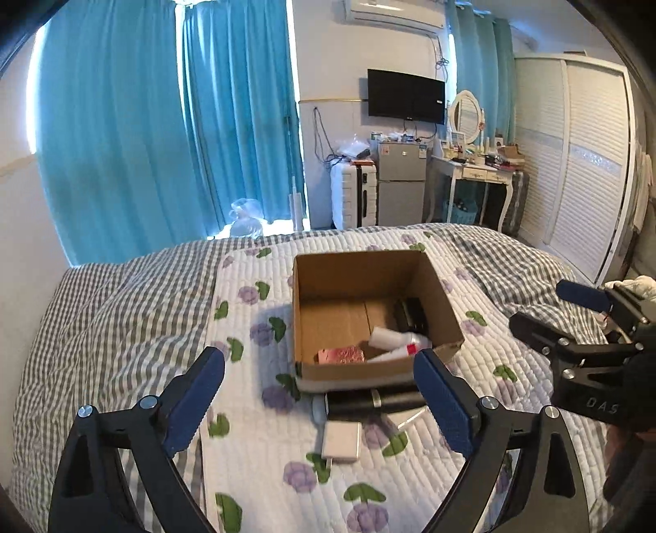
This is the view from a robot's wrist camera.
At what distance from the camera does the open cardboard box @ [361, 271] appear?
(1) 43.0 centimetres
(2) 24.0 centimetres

(1)

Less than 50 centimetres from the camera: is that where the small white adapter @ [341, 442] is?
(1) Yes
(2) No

(1)

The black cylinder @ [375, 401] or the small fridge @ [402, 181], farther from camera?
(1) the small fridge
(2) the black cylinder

(1)

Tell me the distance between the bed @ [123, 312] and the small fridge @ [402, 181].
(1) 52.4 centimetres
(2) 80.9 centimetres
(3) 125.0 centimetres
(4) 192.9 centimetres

(4)

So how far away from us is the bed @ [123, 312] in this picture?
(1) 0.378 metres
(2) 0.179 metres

(1)

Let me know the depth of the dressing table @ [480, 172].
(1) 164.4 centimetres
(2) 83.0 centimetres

(1)

